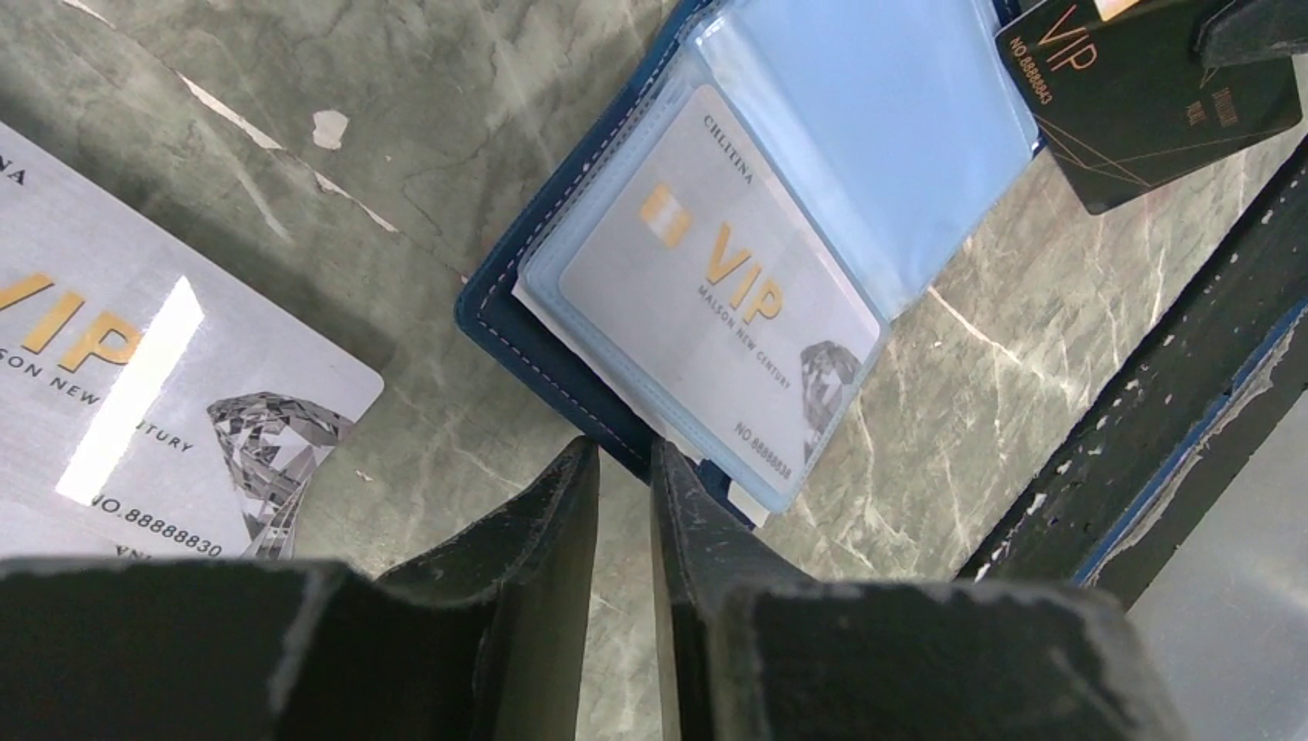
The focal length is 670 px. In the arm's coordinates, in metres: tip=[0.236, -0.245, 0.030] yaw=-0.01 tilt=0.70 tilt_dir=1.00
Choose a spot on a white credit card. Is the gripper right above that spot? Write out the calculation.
White credit card: pixel (705, 281)
Spot straight below the gripper: (621, 449)
Error right in the image ≈ 0.020 m
Error up in the image ≈ 0.037 m
Image right, in the arm's axes = (cos(yaw), sin(yaw)) = (cos(-0.01), sin(-0.01)) = (1.000, -0.010)
Image up, in the arm's axes = (-sin(yaw), cos(yaw)) = (0.010, 1.000)
Move = error right · image right + error up · image up = 0.020 · (1.000, -0.010) + 0.037 · (0.010, 1.000) = (0.020, 0.037) m
New position = tip + move = (0.236, -0.245) + (0.020, 0.037) = (0.256, -0.208) m
Length of the move = √(0.020² + 0.037²) = 0.042 m
Lined up (within 0.02 m)? 0.042 ≥ 0.02, so no
